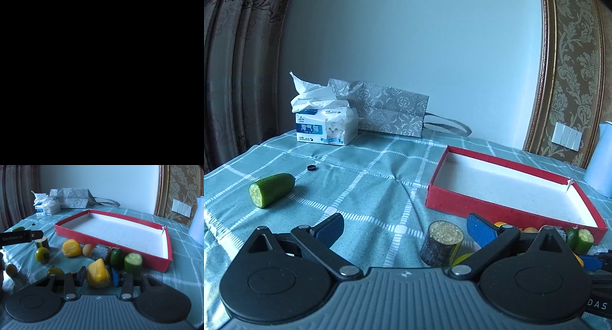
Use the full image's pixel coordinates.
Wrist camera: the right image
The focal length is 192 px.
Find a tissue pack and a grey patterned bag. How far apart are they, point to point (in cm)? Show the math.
Tissue pack: at (326, 124), depth: about 37.0 cm
Grey patterned bag: at (387, 112), depth: about 49.1 cm
Difference across the image: about 13.2 cm
Depth difference = 49.1 - 37.0 = 12.1 cm
Straight-line distance = sqrt(difference across the image^2 + depth difference^2) = sqrt(13.2^2 + 12.1^2) = 17.9 cm
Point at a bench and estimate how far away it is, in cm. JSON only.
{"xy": [362, 183], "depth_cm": 27.5}
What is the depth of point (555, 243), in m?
0.072
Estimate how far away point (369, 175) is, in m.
0.296
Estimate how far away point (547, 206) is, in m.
0.270
